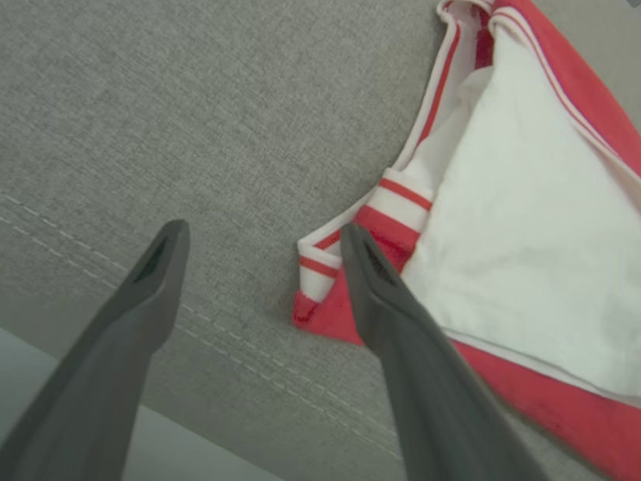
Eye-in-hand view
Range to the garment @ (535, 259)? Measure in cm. 15.5
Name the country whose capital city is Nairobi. Nairobi is the capital of Kenya.
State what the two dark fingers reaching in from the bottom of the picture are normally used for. They are gripper fingers, used for grasping and picking up objects.
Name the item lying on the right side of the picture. It is a red and white piece of clothing with striped trim.
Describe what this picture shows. Two dark gripper fingers reach over a grey fabric surface with stitched seams, where a crumpled red and white garment with striped trim lies on the right.
